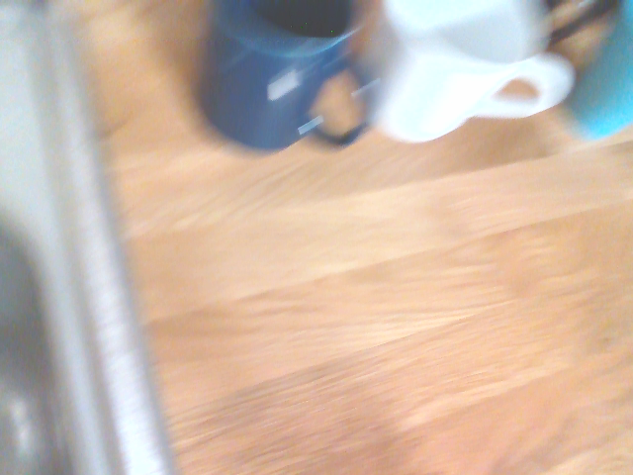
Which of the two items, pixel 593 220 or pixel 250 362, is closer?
pixel 250 362

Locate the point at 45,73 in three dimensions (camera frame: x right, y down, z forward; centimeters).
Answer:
(-16.1, -9.3, 35.6)

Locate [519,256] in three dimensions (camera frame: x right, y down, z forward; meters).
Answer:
(0.133, 0.016, 0.398)

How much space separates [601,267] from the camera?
0.415 meters

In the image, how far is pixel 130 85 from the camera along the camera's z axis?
36.7 cm

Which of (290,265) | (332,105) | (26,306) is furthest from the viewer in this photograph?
(332,105)

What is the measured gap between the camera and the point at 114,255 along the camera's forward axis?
31.7 cm

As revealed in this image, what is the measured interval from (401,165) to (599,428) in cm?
20.1

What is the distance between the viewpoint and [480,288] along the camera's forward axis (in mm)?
378

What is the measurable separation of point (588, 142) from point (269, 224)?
27.0 cm

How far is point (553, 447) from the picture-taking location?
0.344 meters

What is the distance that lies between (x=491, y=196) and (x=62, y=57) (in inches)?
11.33

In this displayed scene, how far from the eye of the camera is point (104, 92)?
0.360 metres

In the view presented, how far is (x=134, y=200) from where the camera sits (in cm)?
33.5

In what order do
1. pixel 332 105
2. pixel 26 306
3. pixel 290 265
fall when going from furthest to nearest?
pixel 332 105
pixel 290 265
pixel 26 306

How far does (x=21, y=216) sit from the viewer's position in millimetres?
314

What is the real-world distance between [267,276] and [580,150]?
0.271 m

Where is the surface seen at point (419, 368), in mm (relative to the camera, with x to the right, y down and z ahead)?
(58, 77, 342)

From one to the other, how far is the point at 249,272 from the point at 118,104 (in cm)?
12.9

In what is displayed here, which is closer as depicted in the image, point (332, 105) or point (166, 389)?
point (166, 389)

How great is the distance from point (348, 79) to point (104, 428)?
0.893 feet

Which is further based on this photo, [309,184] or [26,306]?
[309,184]

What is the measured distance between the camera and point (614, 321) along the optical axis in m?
0.398
